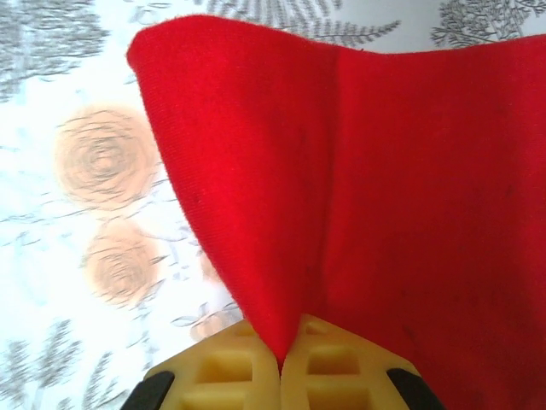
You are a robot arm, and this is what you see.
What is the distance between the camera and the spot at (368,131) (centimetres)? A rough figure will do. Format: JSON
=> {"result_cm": 13}
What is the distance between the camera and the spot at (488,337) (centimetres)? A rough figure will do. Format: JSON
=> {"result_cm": 14}
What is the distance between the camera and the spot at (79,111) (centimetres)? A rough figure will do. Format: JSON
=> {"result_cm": 12}
